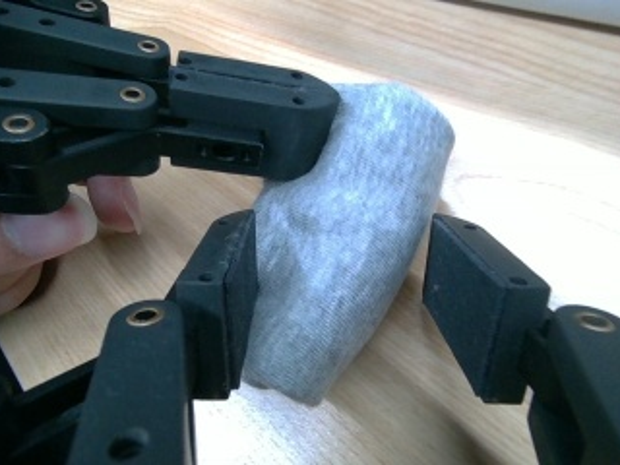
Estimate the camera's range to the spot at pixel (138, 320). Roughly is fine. Roughly 7 centimetres
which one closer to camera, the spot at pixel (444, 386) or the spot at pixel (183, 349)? The spot at pixel (183, 349)
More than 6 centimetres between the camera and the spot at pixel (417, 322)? Yep
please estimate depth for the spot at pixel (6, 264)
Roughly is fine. Roughly 10 centimetres
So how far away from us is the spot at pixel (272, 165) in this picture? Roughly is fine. Roughly 10 centimetres
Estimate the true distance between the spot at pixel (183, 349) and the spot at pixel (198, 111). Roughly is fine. Roughly 5 centimetres
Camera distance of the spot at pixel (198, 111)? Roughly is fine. Roughly 9 centimetres
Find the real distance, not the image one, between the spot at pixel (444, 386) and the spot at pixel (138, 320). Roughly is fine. Roughly 8 centimetres
